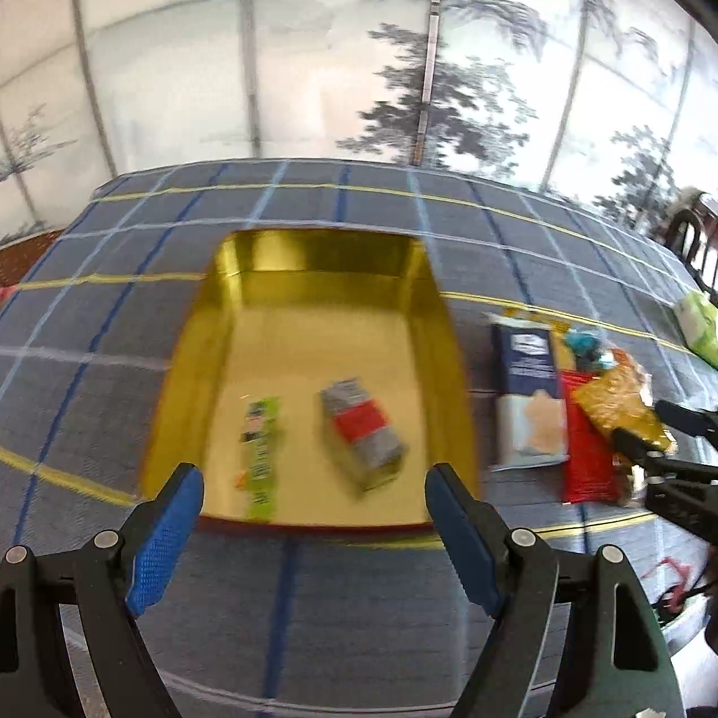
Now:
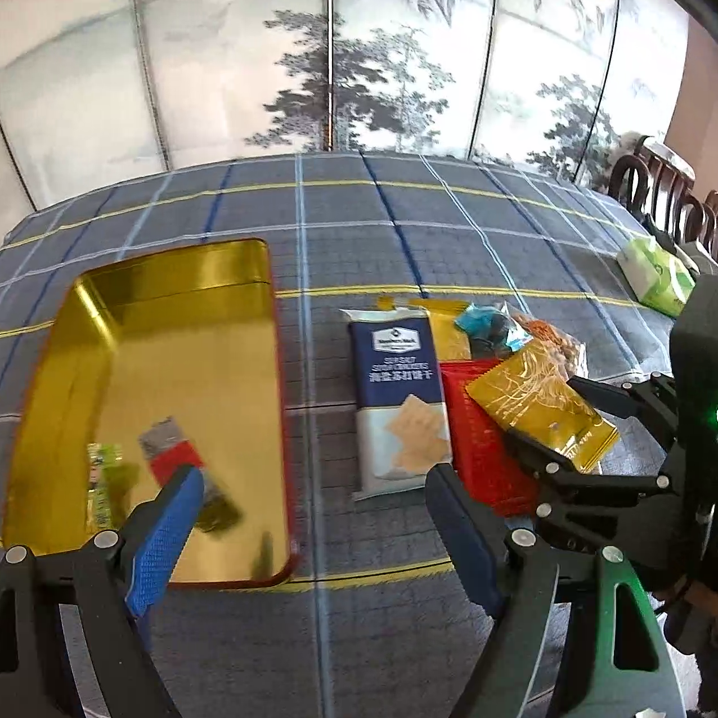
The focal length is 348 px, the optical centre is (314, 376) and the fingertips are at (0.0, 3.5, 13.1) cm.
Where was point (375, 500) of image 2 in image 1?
[505, 473]
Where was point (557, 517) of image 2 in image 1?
[667, 485]
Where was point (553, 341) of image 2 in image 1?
[630, 368]
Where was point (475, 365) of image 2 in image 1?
[577, 376]
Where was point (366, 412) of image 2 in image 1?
[508, 398]
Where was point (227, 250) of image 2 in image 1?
[390, 241]
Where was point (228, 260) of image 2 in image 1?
[391, 250]
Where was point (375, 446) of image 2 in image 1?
[515, 426]
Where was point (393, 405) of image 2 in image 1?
[527, 395]
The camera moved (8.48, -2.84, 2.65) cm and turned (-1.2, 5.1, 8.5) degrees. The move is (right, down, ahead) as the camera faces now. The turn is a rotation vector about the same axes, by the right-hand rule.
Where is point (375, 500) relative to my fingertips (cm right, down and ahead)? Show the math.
In image 1: (505, 473)
Lens distortion: too large to triangulate
Depth by eye ≈ 18.7 cm
Right of the camera ≈ 3.4 cm
Down from the camera ≈ 7.1 cm
From the fingertips = (right, down, depth) - fingertips = (3.4, 7.1, 18.7) - (0.0, 3.5, 13.1) = (3.4, 3.6, 5.6) cm
Between the fingers? no
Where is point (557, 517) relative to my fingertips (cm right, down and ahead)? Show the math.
In image 1: (667, 485)
Lens distortion: too large to triangulate
Depth by eye ≈ 11.3 cm
Right of the camera ≈ 10.4 cm
Down from the camera ≈ 6.1 cm
From the fingertips = (right, down, depth) - fingertips = (10.4, 6.1, 11.3) - (0.0, 3.5, 13.1) = (10.4, 2.6, -1.8) cm
Between the fingers? no
